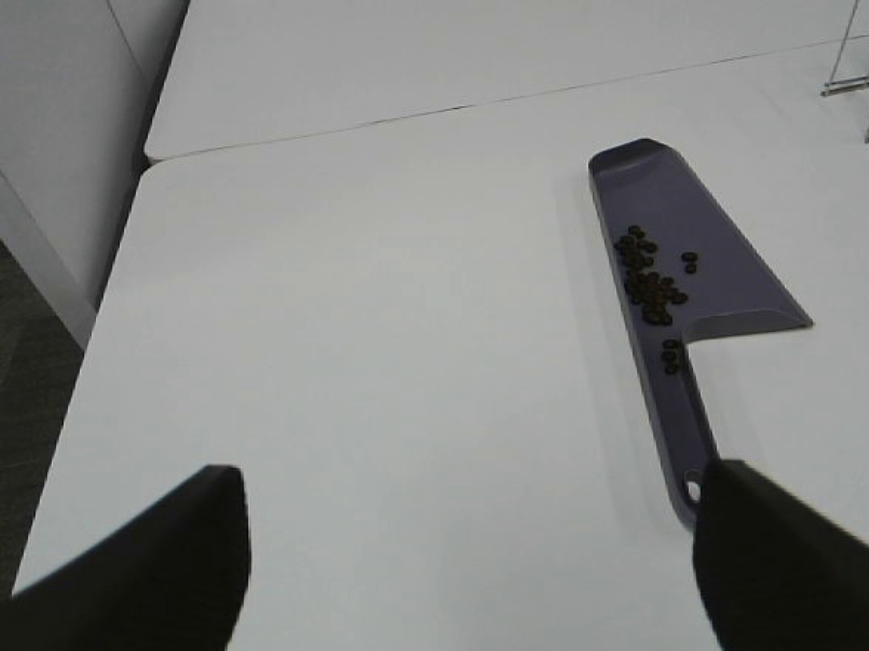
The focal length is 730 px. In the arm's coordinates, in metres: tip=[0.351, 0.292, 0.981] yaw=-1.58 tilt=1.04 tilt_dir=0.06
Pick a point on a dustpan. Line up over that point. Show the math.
Dustpan: pixel (730, 275)
Going straight down, the gripper lands: below the picture
Gap right in the picture ≈ 0.151 m
Gap up in the picture ≈ 0.281 m
Picture right, in the arm's axes = (cos(yaw), sin(yaw)) = (cos(-1.58), sin(-1.58)) = (-0.009, -1.000)
Picture up, in the arm's axes = (-sin(yaw), cos(yaw)) = (1.000, -0.009)
Move = gap right * picture right + gap up * picture up = 0.151 * (-0.009, -1.000) + 0.281 * (1.000, -0.009) = (0.280, -0.154) m
Goal = tip + move = (0.351, 0.292) + (0.280, -0.154) = (0.631, 0.138) m
Length of the move = sqrt(0.280^2 + (-0.154)^2) = 0.320 m
Lined up already (within 0.02 m)? 0.320 >= 0.02, so no
